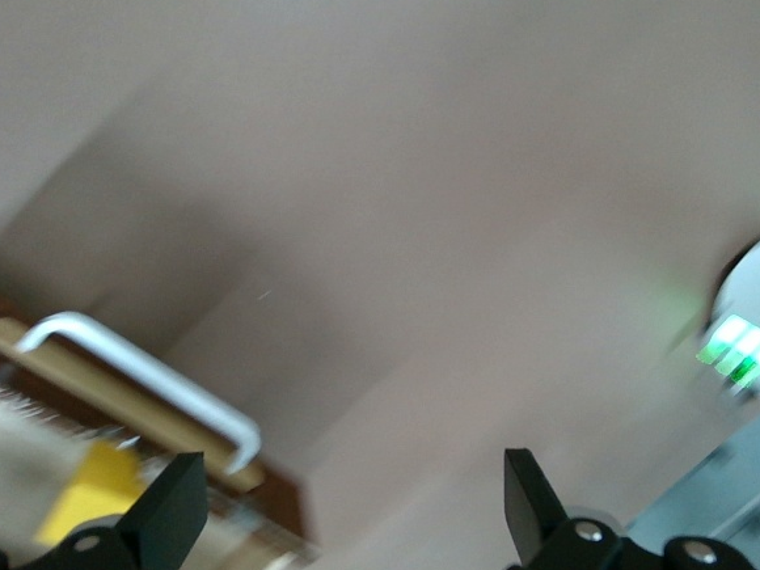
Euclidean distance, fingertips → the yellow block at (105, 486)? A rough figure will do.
about 26 centimetres
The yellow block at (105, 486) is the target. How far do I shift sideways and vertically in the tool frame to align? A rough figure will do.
left: 18 centimetres, down: 10 centimetres
